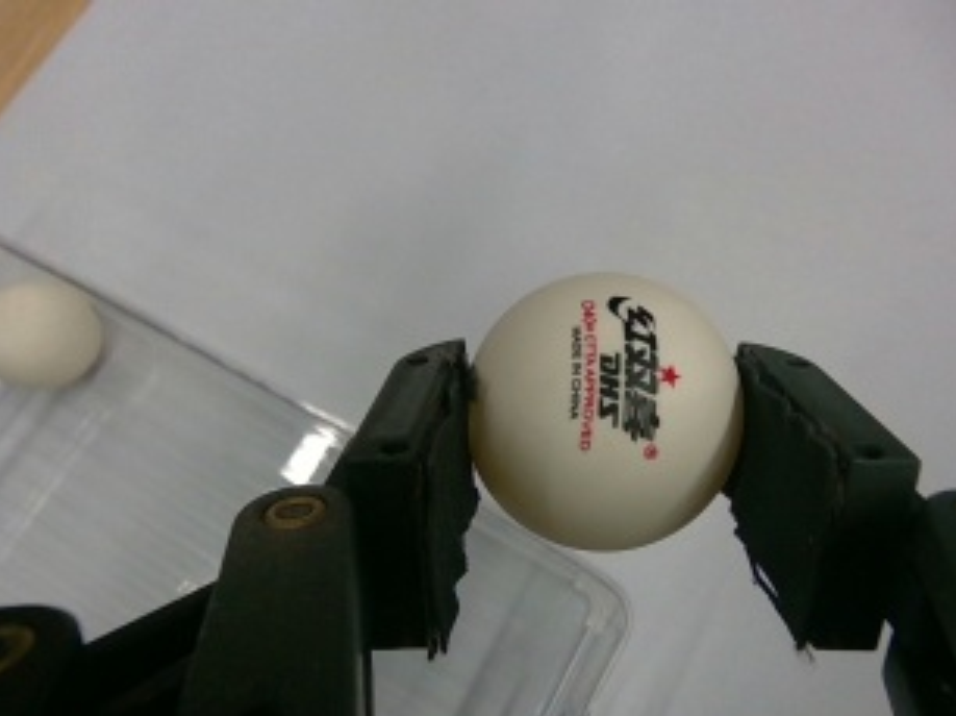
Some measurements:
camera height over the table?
The camera is 26.2 cm above the table.
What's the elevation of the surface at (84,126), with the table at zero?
The surface at (84,126) is 0.0 cm above the table.
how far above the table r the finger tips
The tool tip's height over the table is 15.0 cm.
